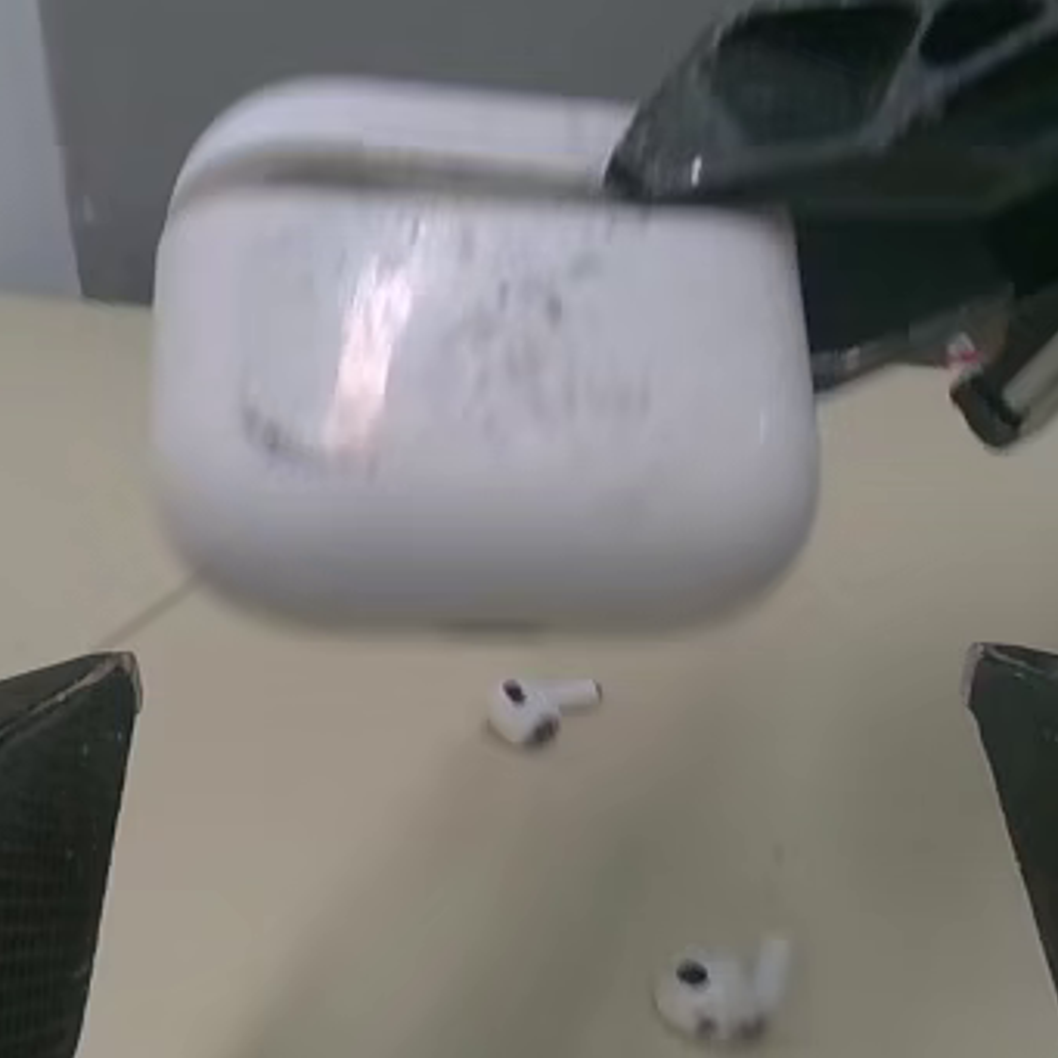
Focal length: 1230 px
The real width of the white earbud at (721, 997) is roughly 0.015 m.
The earbud case lies at roughly 0.083 m from the camera.
The span of the white earbud at (721, 997) along its longest direction is 0.022 m.
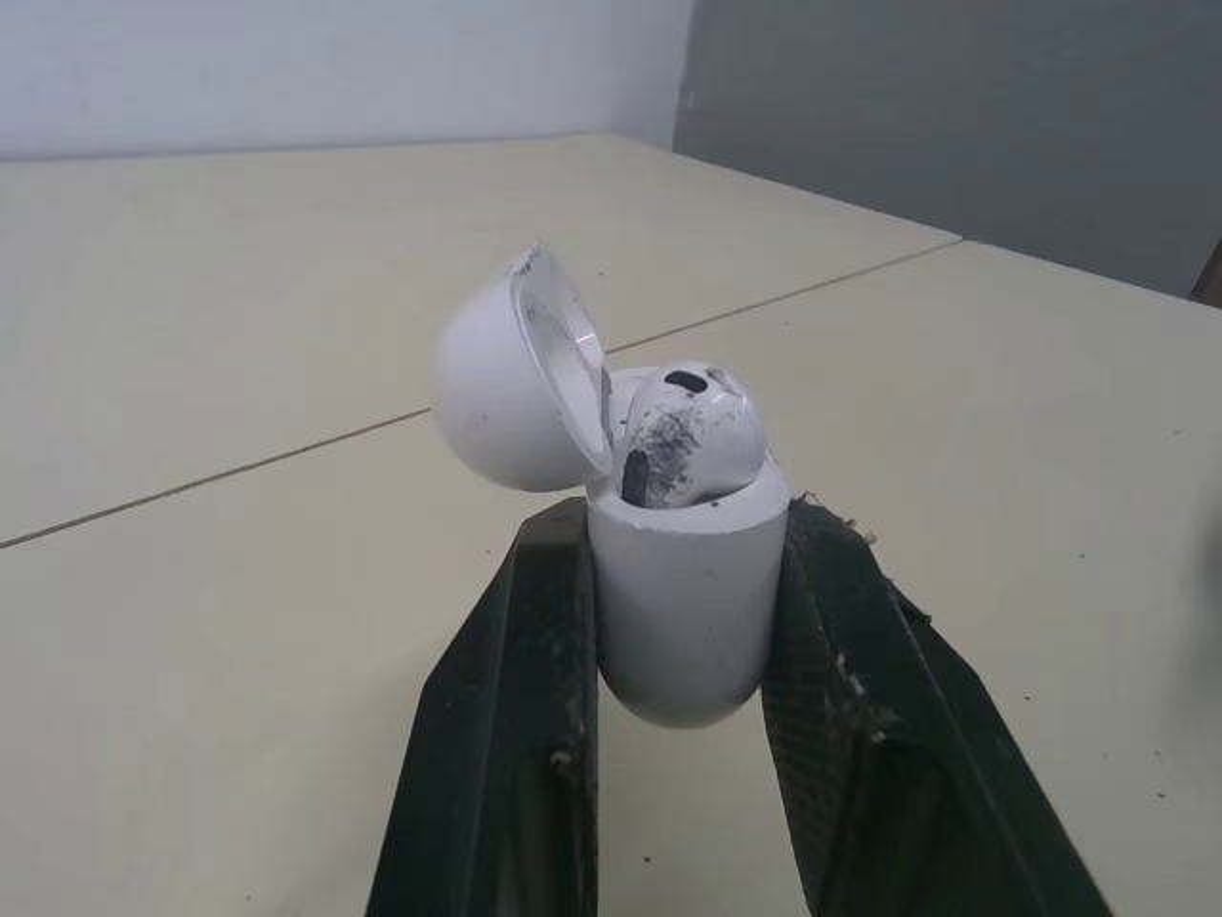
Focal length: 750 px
The real width of the lid is roughly 0.018 m.
The lid lies at roughly 0.066 m from the camera.
